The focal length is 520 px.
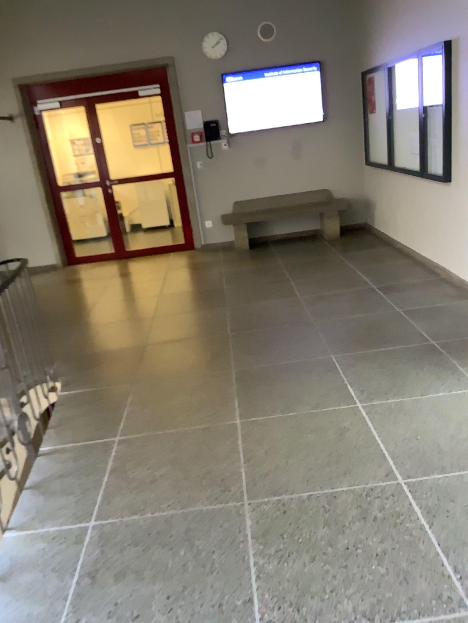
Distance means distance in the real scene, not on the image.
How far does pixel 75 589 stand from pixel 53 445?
1078 millimetres

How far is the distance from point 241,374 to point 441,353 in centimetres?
132

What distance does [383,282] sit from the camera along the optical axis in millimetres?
4902

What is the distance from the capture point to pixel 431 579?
5.91 ft

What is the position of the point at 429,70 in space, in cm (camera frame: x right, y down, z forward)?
(169, -202, 449)

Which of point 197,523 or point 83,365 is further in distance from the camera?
point 83,365

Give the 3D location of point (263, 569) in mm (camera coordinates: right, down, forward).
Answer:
(112, 981, 1932)

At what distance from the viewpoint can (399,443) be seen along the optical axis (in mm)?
2545

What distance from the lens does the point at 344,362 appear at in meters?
3.46

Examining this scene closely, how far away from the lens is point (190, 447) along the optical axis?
9.06 ft

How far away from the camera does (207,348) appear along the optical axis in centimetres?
398

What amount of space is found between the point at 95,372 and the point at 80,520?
159 centimetres

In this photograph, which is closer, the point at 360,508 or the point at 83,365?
the point at 360,508

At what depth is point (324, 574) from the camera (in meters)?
1.88

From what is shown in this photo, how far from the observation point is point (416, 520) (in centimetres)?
206

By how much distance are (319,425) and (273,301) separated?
6.99 ft

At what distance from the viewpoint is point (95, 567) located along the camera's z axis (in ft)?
6.75

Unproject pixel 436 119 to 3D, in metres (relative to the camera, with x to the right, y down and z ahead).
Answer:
(1.74, -1.59, 4.47)

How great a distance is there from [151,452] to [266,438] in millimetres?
609

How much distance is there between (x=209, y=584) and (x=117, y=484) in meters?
0.80
